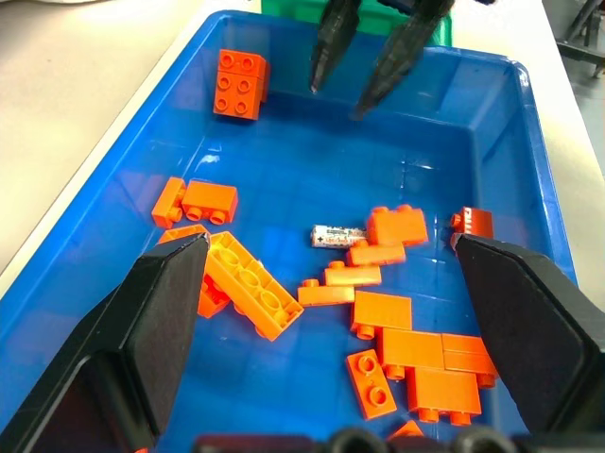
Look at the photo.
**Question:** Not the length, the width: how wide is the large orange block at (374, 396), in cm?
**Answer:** 1.5cm

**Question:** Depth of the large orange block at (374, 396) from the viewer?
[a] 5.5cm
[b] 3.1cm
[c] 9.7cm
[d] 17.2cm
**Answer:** [d]

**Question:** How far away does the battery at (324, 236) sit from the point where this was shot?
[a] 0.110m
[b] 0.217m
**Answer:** [b]

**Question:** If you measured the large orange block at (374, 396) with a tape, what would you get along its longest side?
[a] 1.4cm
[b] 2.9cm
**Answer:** [b]

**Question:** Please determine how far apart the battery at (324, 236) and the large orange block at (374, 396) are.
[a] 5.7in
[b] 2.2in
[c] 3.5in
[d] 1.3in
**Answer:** [c]

